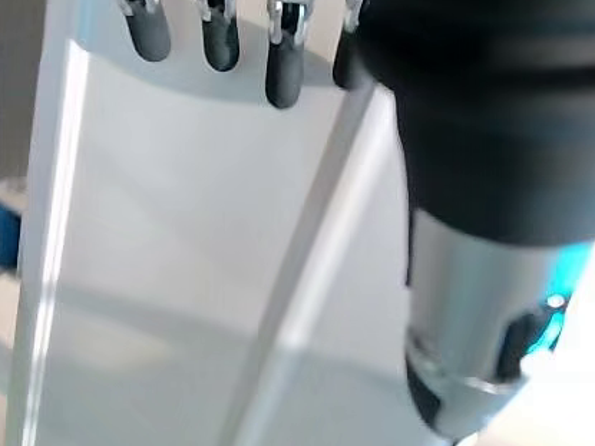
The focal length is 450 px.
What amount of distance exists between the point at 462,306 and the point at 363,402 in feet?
0.416

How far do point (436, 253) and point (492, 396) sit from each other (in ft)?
0.104

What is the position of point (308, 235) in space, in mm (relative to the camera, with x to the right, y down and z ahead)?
(4, 5, 171)

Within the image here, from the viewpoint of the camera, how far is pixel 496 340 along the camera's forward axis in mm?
76

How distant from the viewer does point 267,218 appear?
0.176m

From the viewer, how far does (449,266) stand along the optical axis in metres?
0.072

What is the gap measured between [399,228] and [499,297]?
8.9 cm

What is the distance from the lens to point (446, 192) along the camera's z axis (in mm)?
65

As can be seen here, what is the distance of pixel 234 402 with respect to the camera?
0.213 m

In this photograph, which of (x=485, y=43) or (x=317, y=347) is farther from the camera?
(x=317, y=347)

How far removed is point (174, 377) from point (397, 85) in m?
0.206

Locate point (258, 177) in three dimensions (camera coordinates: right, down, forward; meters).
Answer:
(-0.015, -0.018, 0.172)

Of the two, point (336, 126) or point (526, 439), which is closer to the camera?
point (336, 126)

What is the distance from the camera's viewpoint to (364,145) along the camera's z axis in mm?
153

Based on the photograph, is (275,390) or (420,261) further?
(275,390)

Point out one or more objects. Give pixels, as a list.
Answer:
- white bed panel [172, 316]

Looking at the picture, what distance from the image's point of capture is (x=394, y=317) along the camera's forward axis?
0.560 ft

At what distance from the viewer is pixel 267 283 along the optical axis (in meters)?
0.185
